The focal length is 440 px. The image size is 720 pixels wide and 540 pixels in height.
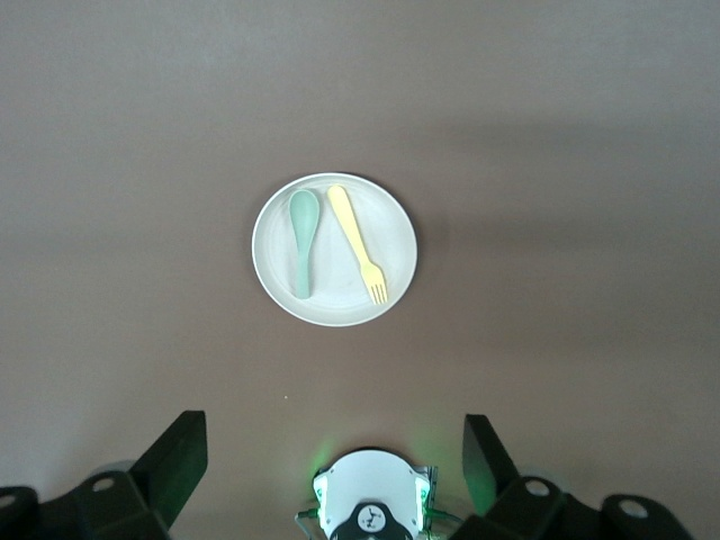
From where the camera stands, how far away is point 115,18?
44.8 centimetres

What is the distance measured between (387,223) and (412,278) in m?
0.082

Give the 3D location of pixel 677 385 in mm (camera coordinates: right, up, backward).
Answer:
(451, -159, -620)

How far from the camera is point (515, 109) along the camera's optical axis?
477 millimetres

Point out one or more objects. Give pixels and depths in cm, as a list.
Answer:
- plate (335, 298): 57.6 cm
- fork (359, 242): 53.7 cm
- spoon (303, 241): 53.5 cm

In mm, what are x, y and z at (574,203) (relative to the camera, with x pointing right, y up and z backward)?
(252, 86, -518)

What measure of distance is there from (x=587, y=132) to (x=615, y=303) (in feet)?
0.753

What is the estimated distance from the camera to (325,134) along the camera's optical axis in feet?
1.616

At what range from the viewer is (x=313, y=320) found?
1.885 ft

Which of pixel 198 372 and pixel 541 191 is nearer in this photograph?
pixel 541 191

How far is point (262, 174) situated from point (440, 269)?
0.247 m

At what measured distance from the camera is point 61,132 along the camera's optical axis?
0.495 m

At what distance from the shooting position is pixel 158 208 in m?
0.532

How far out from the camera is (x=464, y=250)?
54.6cm

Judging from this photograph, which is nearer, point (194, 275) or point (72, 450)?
point (194, 275)

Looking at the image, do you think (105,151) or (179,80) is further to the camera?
(105,151)

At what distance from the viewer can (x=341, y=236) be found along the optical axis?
0.541 m

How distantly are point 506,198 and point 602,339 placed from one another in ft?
0.817
